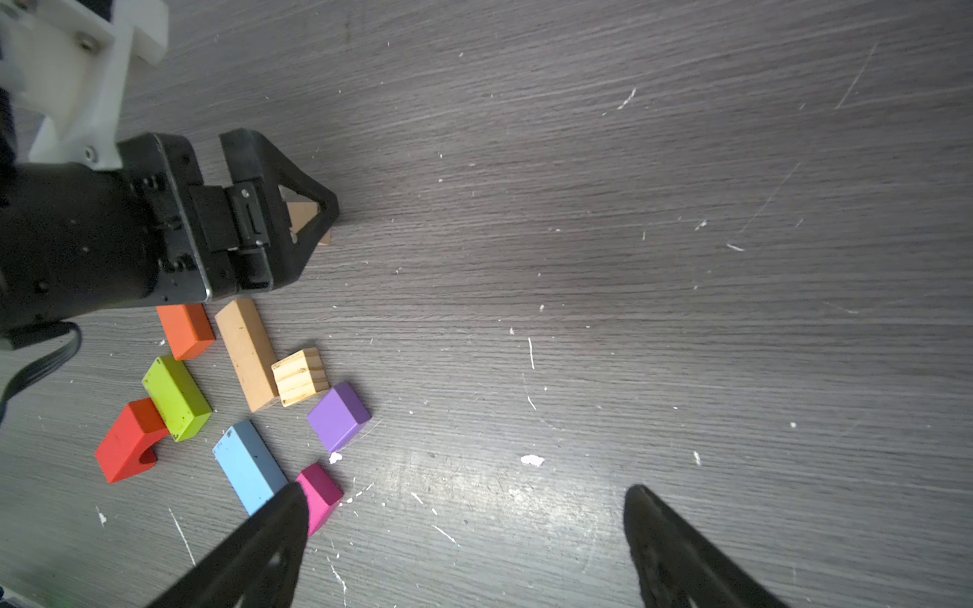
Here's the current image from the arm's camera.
Can you estimate how wide the tan cube at pixel (299, 372) actually is? Answer in m. Answer: 0.033
Measure the green block at pixel (184, 408) for me, longest side. Answer in m. Answer: 0.065
Of the red block at pixel (126, 457) and the tan cube at pixel (299, 372), which one is farther from the camera? Answer: red block
What's the range from the camera to the green block at pixel (184, 408)? Answer in m. Answer: 0.263
Estimate the camera's range to the magenta cube at pixel (322, 492). Answer in m. Answer: 0.224
